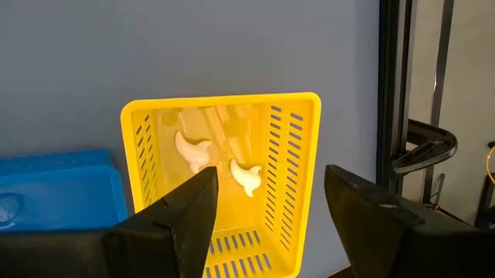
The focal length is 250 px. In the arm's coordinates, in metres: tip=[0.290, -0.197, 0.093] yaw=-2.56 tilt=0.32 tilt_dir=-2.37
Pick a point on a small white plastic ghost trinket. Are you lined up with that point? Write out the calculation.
Small white plastic ghost trinket: at (195, 154)
Spot straight below the gripper: (221, 126)
Error right in the picture ≈ -0.023 m
Error up in the picture ≈ -0.018 m
Picture right, in the arm's axes = (cos(yaw), sin(yaw)) = (cos(-2.56), sin(-2.56)) = (-0.836, -0.549)
Picture up, in the arm's axes = (-sin(yaw), cos(yaw)) = (0.549, -0.836)
Move = error right × picture right + error up × picture up = -0.023 × (-0.836, -0.549) + (-0.018) × (0.549, -0.836) = (0.009, 0.028) m
Goal = tip + move = (0.290, -0.197) + (0.009, 0.028) = (0.299, -0.169) m
Distance to move = √(0.009² + 0.028²) = 0.029 m
Lined up (within 0.02 m)? 0.029 ≥ 0.02, so no
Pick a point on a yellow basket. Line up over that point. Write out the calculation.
Yellow basket: at (258, 127)
Spot straight below the gripper: (221, 126)
Error right in the picture ≈ 0.031 m
Error up in the picture ≈ -0.004 m
Picture right, in the arm's axes = (cos(yaw), sin(yaw)) = (cos(-2.56), sin(-2.56)) = (-0.836, -0.549)
Picture up, in the arm's axes = (-sin(yaw), cos(yaw)) = (0.549, -0.836)
Move = error right × picture right + error up × picture up = 0.031 × (-0.836, -0.549) + (-0.004) × (0.549, -0.836) = (-0.028, -0.014) m
Goal = tip + move = (0.290, -0.197) + (-0.028, -0.014) = (0.262, -0.211) m
Distance to move = √((-0.028)² + (-0.014)²) = 0.031 m
Lined up already (within 0.02 m)? 0.031 ≥ 0.02, so no
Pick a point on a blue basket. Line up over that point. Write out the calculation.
Blue basket: at (63, 194)
Spot straight below the gripper: (221, 126)
Error right in the picture ≈ -0.117 m
Error up in the picture ≈ -0.041 m
Picture right, in the arm's axes = (cos(yaw), sin(yaw)) = (cos(-2.56), sin(-2.56)) = (-0.836, -0.549)
Picture up, in the arm's axes = (-sin(yaw), cos(yaw)) = (0.549, -0.836)
Move = error right × picture right + error up × picture up = -0.117 × (-0.836, -0.549) + (-0.041) × (0.549, -0.836) = (0.075, 0.099) m
Goal = tip + move = (0.290, -0.197) + (0.075, 0.099) = (0.365, -0.098) m
Distance to move = √(0.075² + 0.099²) = 0.124 m
Lined up already (within 0.02 m)? 0.124 ≥ 0.02, so no
